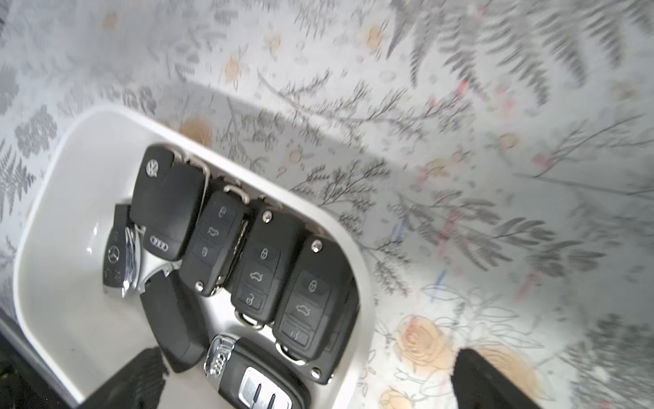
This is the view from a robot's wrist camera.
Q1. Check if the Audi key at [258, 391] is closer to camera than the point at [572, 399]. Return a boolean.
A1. False

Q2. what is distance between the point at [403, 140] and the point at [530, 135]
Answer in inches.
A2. Around 2.8 in, point to point.

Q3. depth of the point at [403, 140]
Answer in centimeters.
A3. It's 20.1 cm away.

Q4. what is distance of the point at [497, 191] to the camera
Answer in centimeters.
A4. Somewhere near 18.4 cm.

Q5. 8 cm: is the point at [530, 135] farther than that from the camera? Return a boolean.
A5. True

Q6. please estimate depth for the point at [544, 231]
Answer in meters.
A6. Somewhere near 0.176 m.

